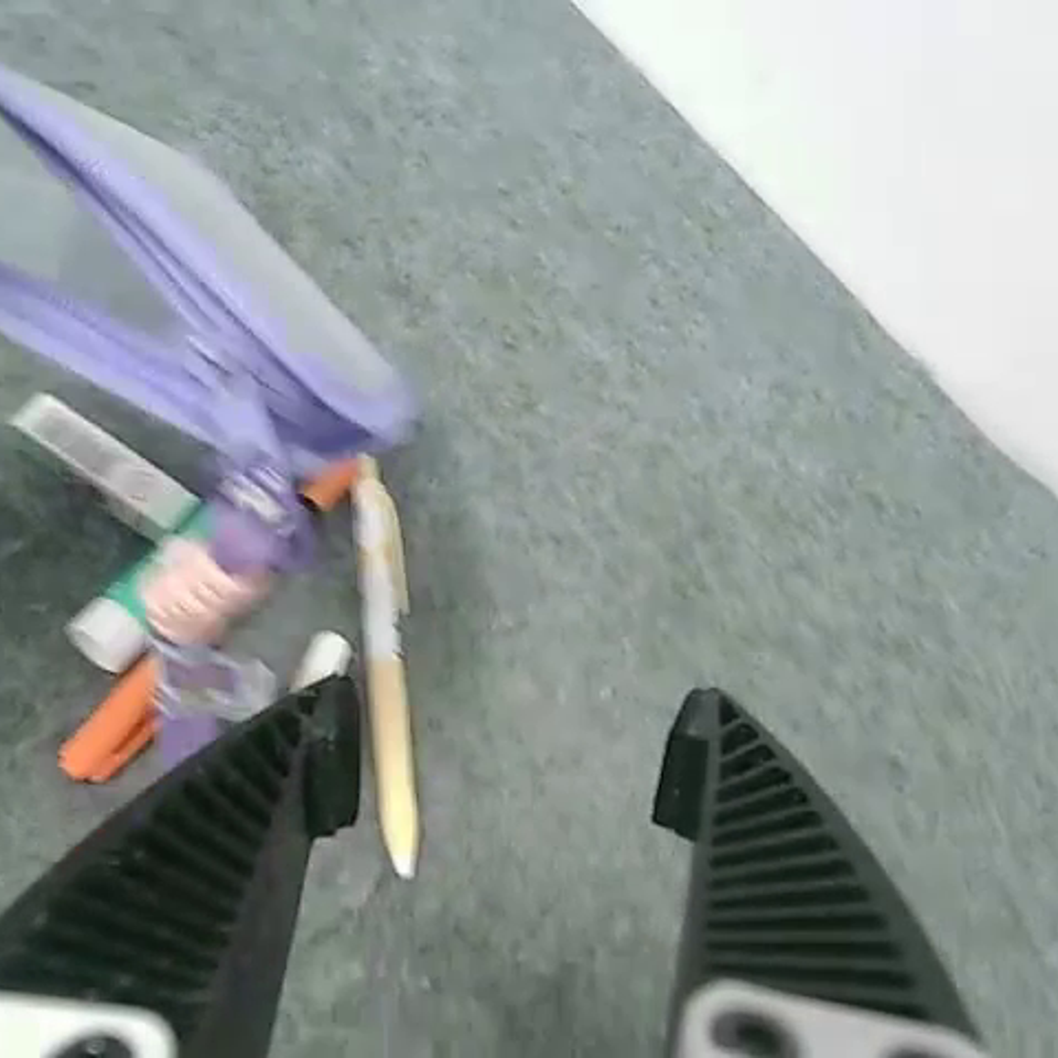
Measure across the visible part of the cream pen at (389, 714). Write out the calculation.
Physical span ≈ 14.2 cm
Opposite edges: (375, 463), (399, 877)
Apparent span = √((399 - 375)² + (877 - 463)²) = 415 px
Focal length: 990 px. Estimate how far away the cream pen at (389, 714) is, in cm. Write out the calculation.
Depth = focal length · physical span / apparent span = 990 · 14.2 / 415 = 33.9 cm
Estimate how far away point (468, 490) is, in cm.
37.2
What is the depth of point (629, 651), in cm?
36.5
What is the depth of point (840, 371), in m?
0.47
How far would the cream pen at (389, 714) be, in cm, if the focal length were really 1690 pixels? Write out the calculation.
Depth = focal length · physical span / apparent span = 1690 · 14.2 / 415 = 57.8 cm
